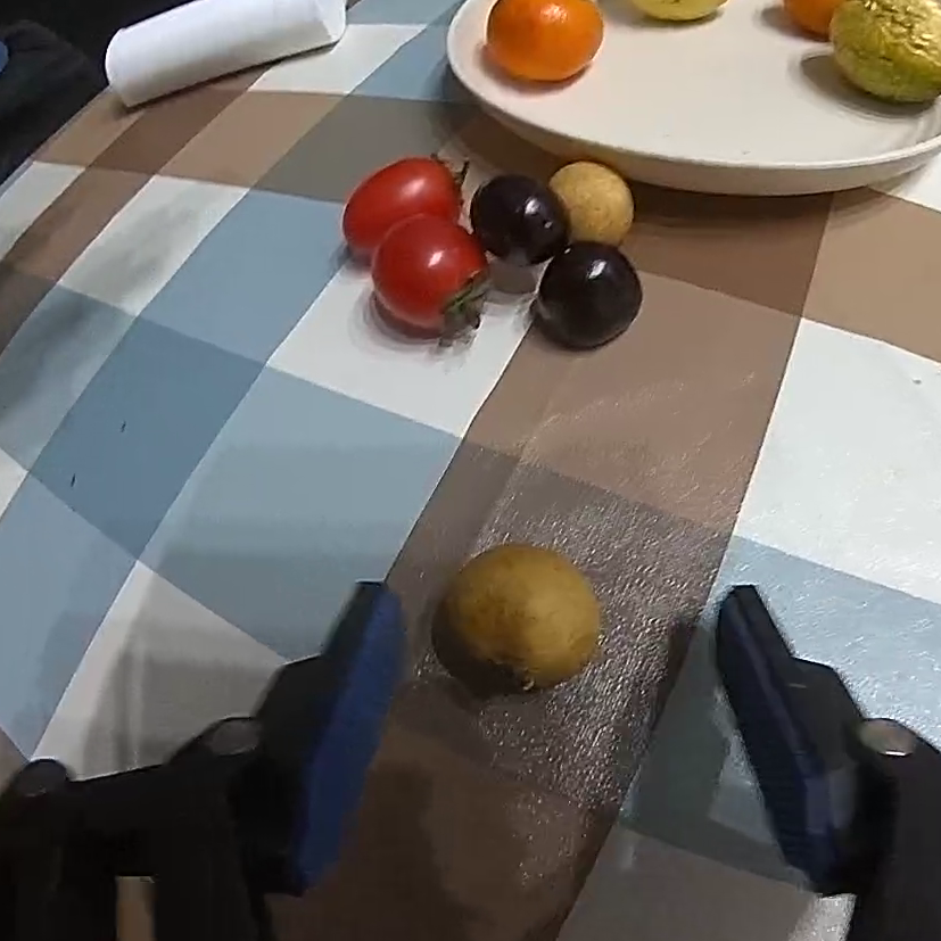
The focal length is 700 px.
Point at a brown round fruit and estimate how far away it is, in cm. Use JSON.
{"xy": [519, 608], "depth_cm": 11.9}
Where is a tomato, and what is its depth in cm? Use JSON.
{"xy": [430, 279], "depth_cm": 16.4}
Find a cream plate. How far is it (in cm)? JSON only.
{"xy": [727, 104], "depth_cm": 22.4}
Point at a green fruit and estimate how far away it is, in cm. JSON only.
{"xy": [898, 48], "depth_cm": 18.9}
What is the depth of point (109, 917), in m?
0.055
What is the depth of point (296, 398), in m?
0.179
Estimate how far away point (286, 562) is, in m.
0.154
